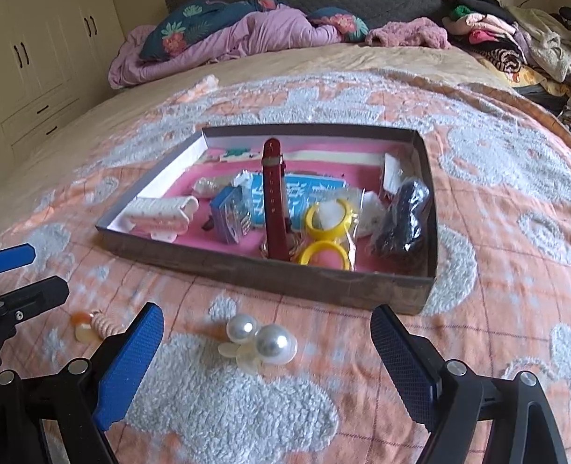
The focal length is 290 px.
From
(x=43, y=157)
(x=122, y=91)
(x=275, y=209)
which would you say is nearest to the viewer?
(x=275, y=209)

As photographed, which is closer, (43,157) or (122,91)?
(43,157)

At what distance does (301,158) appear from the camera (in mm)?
351

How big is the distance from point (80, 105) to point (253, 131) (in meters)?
2.432

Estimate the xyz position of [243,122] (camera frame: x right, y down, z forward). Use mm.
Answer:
(-70, -188, 465)

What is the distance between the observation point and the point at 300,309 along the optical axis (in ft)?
0.649

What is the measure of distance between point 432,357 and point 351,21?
5.137 feet

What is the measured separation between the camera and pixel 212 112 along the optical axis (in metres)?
0.555

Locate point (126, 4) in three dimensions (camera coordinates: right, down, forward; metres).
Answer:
(-1.477, -2.200, 1.785)

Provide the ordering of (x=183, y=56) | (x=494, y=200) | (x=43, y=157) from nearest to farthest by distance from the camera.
(x=494, y=200)
(x=43, y=157)
(x=183, y=56)

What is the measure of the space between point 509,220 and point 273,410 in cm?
26.3

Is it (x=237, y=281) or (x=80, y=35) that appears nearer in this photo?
(x=237, y=281)

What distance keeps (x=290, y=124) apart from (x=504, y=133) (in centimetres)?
36.9

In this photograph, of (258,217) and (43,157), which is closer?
(258,217)

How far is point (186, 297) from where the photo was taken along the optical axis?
0.709ft

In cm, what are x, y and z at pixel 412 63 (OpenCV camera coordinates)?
(43.0, -55.4, 76.9)

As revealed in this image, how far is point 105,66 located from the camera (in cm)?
196.1

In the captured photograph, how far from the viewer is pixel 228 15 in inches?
47.20

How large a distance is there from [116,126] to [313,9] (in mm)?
1578

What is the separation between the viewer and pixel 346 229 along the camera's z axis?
0.208 metres

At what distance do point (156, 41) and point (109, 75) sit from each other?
1.344 feet

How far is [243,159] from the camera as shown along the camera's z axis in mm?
372

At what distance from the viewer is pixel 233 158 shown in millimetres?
379
